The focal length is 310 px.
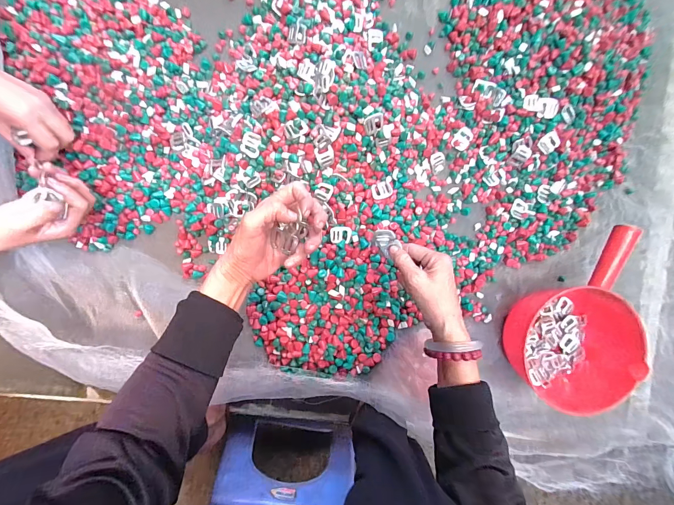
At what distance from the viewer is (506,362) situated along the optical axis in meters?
0.52

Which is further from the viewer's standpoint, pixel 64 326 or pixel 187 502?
pixel 187 502

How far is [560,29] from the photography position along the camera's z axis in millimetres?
472

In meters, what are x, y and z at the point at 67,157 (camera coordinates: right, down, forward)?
(-0.390, -0.138, 0.456)

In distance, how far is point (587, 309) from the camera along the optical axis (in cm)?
52.8

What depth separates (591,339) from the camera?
20.67 inches

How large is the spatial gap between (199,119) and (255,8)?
0.20 m

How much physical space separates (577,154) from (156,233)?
0.70 m

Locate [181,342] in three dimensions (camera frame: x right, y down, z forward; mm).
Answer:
(-160, 92, 324)

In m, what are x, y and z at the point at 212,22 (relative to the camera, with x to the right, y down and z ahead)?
(-0.200, -0.371, 0.506)

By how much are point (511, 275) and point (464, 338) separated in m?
0.24

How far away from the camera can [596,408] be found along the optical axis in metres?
0.48

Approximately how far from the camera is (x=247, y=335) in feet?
1.63

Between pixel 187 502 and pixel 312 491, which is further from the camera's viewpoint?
pixel 187 502

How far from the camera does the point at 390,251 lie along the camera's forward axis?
0.40 metres

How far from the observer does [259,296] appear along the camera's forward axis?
0.50m

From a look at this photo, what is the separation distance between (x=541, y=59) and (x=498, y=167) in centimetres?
16.7

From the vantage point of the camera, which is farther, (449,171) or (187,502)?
(187,502)

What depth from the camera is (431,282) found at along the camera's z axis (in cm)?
35.8

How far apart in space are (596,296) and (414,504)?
46.8 centimetres

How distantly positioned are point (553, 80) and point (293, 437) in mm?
828
